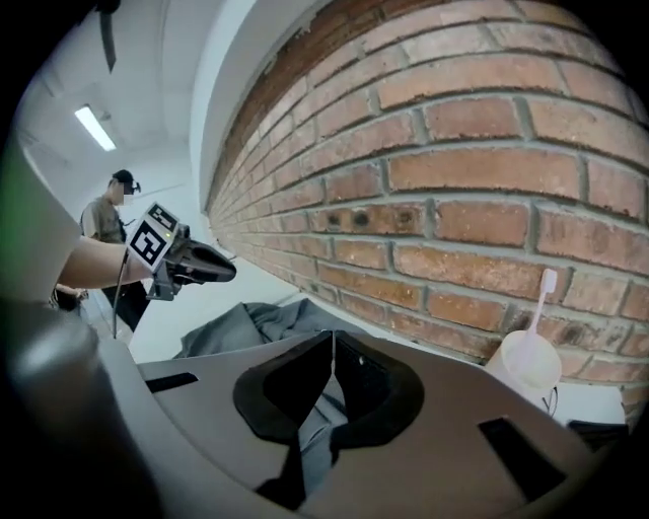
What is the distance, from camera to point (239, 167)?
537 millimetres

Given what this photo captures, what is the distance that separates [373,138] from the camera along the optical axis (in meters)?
0.175

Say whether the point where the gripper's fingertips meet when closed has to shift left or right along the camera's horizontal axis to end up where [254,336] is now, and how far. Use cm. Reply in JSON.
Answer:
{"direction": "left", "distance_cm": 16.1}

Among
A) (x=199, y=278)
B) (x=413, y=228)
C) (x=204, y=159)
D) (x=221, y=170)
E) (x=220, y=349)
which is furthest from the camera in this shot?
(x=221, y=170)

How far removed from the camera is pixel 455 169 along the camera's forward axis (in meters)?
0.126

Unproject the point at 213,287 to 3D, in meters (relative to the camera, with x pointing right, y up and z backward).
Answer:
(-0.535, -0.127, -0.573)

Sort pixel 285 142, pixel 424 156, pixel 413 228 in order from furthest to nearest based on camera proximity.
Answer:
pixel 285 142 → pixel 413 228 → pixel 424 156

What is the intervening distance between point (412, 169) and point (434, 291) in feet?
0.537

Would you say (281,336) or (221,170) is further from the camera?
(221,170)

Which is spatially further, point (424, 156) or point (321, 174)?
point (321, 174)

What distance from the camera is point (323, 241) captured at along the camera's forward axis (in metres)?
0.318

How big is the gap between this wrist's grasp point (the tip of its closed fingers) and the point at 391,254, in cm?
15.9

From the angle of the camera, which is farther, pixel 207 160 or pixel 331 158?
pixel 207 160

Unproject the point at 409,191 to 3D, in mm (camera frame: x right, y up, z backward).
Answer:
(96, 86, -172)

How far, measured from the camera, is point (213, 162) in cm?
72.5

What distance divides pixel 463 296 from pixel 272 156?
1.649 feet

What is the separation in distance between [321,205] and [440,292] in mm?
250

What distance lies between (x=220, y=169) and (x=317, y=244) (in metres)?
1.026

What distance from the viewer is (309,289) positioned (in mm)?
428

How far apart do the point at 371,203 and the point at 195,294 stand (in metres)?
0.773

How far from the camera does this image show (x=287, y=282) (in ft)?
1.720

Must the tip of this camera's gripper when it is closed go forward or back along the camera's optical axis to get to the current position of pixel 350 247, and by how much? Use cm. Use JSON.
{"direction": "forward", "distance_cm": 16.6}

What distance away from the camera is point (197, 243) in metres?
0.244

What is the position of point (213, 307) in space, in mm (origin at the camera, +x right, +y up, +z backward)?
(-404, -164, -424)

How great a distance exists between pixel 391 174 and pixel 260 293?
1.633 ft

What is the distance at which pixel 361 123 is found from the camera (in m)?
0.175

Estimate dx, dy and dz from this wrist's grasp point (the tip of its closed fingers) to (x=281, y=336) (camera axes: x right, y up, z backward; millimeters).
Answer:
(-101, -108, -183)
